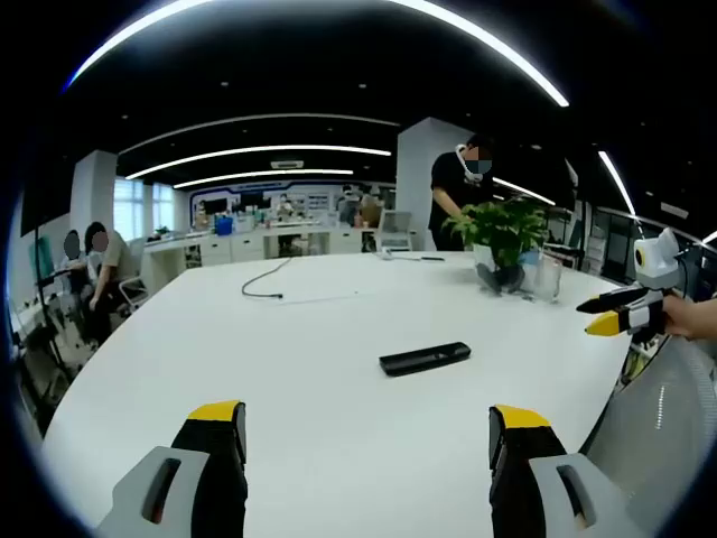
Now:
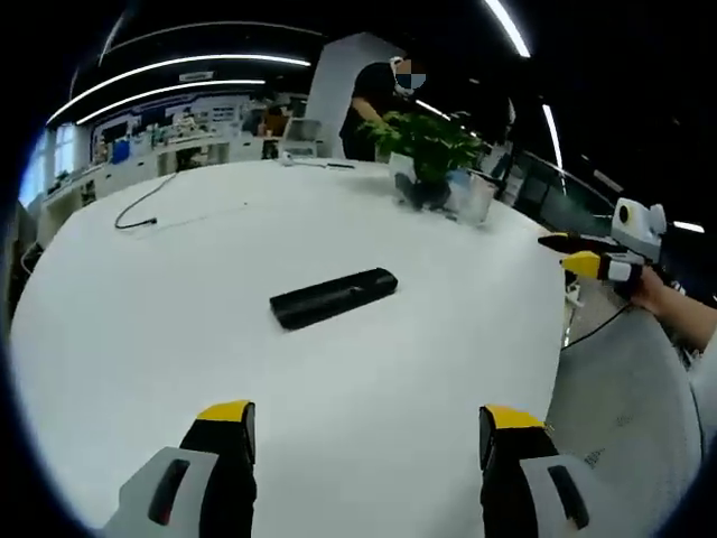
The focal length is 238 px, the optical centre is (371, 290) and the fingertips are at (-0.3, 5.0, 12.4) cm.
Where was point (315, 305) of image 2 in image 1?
[411, 364]
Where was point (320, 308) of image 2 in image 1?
[415, 366]
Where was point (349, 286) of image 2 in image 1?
[436, 353]
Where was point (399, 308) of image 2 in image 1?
[472, 371]
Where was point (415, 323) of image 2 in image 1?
[482, 379]
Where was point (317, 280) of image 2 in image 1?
[413, 349]
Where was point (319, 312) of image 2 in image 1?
[414, 368]
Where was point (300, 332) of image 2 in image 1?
[399, 380]
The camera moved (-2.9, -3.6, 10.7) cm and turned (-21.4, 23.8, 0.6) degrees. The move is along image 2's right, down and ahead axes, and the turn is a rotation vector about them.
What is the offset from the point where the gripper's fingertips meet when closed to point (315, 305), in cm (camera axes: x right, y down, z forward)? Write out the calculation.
Same point in image 1: (411, 364)
Lens distortion: too large to triangulate
Depth ≈ 22.7 cm
Right of the camera ≈ -5.5 cm
Down from the camera ≈ 1.4 cm
From the fingertips = (right, down, depth) − fingertips = (-5.5, 1.4, 22.7) − (-0.3, 5.0, 12.4) = (-5.2, -3.6, 10.3) cm
If I closed now, would that point be between the fingertips? no
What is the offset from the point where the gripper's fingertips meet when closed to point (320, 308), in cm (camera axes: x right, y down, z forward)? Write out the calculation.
Same point in image 1: (415, 366)
Lens distortion: too large to triangulate
Depth ≈ 22.8 cm
Right of the camera = (x − centre x) × depth ÷ focal length = (320 − 371) × 22.8 ÷ 238 = -4.9 cm
Down from the camera = (y − centre y) × depth ÷ focal length = (308 − 290) × 22.8 ÷ 238 = 1.7 cm
From the fingertips = (right, down, depth) − fingertips = (-4.9, 1.7, 22.8) − (-0.3, 5.0, 12.4) = (-4.6, -3.3, 10.4) cm
If I closed now, would that point be between the fingertips? no
